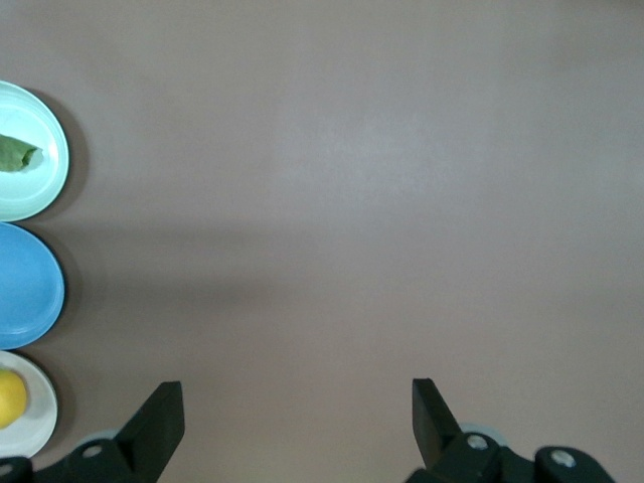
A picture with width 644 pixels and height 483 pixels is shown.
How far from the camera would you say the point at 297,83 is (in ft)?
1.92

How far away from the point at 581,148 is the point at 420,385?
645mm

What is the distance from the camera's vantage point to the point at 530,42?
59.4 cm

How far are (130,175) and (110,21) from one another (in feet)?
0.72

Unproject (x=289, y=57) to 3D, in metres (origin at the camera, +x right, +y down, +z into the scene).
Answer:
(-0.052, -0.277, 0.579)

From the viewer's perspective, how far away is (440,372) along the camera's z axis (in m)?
0.66

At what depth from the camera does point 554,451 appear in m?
0.10

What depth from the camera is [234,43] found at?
22.52 inches

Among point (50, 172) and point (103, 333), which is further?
point (103, 333)

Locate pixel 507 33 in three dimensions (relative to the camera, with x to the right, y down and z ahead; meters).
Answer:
(0.281, -0.321, 0.590)

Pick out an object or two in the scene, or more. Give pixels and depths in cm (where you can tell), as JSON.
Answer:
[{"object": "lemon", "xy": [8, 397]}, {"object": "lettuce", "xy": [15, 153], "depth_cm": 55.7}]

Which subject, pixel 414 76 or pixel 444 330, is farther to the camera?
pixel 444 330

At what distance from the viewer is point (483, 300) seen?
2.130ft

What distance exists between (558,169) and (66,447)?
933mm

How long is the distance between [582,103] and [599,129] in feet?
0.17

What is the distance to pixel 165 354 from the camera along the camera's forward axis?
0.63m

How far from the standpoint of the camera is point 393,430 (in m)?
0.67
